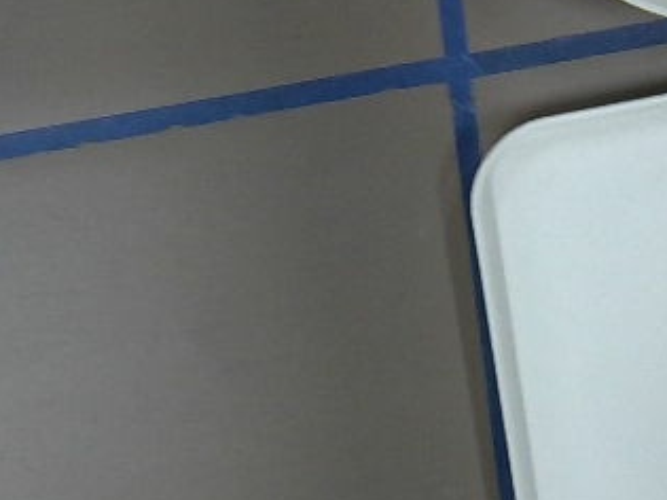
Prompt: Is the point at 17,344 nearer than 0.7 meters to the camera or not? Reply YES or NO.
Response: YES

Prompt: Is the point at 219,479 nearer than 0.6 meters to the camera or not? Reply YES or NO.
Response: YES

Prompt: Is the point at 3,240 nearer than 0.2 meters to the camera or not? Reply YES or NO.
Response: NO

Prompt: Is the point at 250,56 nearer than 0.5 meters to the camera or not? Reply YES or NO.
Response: YES

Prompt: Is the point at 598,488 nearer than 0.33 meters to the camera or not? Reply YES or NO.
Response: NO

